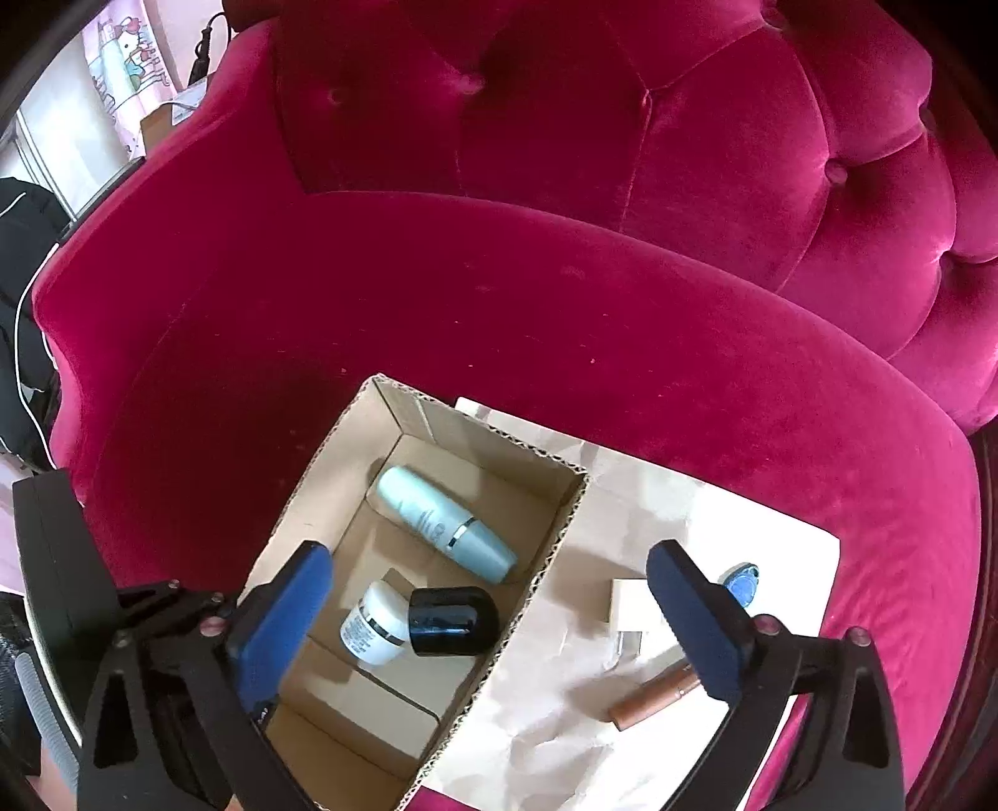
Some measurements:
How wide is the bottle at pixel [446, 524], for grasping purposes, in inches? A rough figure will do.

1 inch

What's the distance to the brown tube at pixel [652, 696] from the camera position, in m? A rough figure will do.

0.16 meters

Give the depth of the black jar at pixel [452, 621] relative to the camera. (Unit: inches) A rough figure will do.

6 inches

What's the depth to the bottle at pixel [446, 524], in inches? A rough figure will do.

7 inches

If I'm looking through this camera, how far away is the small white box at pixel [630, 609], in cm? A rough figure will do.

17 centimeters

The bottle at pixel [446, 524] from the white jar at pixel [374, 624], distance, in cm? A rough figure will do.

6 centimeters

